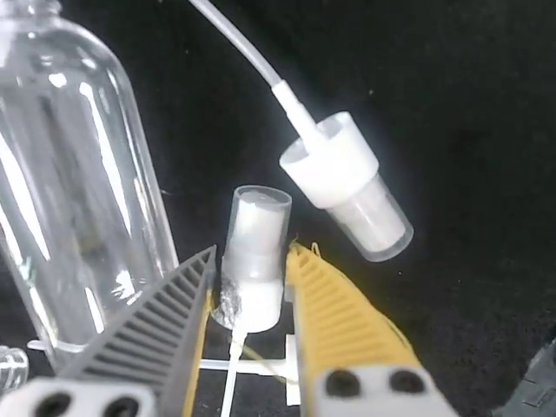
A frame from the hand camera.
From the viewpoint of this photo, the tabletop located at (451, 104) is 4.8 inches away.
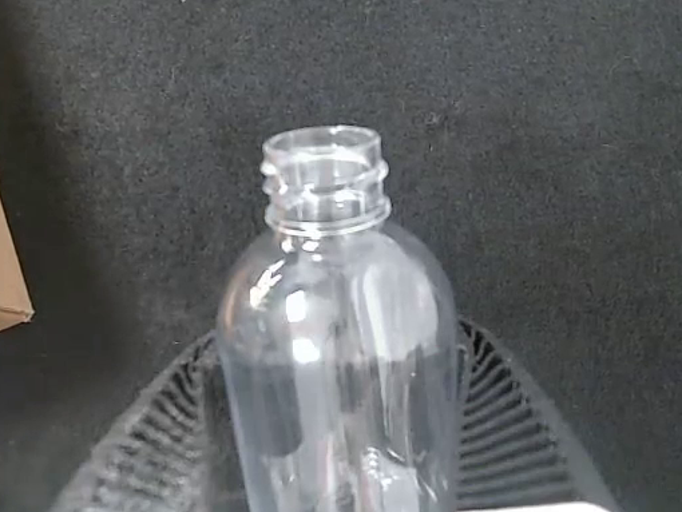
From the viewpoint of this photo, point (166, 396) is 4.3 inches away.
